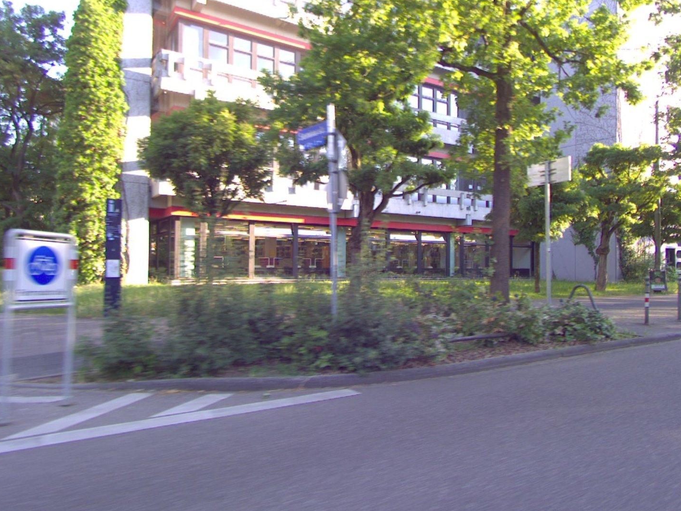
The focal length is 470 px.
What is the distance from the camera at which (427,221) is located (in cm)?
2847

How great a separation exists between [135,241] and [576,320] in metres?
16.7

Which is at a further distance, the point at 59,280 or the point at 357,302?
the point at 357,302

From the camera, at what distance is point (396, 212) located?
27.1 meters

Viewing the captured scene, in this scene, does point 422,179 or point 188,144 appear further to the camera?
point 422,179

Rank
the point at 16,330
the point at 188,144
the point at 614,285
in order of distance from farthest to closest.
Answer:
the point at 614,285
the point at 188,144
the point at 16,330

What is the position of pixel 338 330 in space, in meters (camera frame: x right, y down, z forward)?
(-0.04, 0.96, 6.34)

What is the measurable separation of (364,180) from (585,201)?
11728mm

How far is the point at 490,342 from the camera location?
7.81 meters

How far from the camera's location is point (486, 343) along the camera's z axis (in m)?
7.79

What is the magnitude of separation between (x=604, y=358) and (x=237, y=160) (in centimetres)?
842

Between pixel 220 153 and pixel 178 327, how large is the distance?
6572 mm

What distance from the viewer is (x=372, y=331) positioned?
6207 mm

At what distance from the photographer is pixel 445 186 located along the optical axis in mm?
28269

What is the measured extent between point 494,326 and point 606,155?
17.7 metres

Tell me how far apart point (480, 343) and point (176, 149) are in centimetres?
796

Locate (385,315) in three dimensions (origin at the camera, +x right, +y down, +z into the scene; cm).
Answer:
(62, 81, 672)

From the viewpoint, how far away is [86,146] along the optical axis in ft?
57.1

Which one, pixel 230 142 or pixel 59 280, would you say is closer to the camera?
pixel 59 280

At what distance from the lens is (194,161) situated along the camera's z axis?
10.8m

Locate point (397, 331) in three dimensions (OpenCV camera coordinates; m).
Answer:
(0.79, 1.04, 6.78)

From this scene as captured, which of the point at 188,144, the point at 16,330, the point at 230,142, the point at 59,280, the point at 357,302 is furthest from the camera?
the point at 230,142

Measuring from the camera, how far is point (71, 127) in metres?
17.2
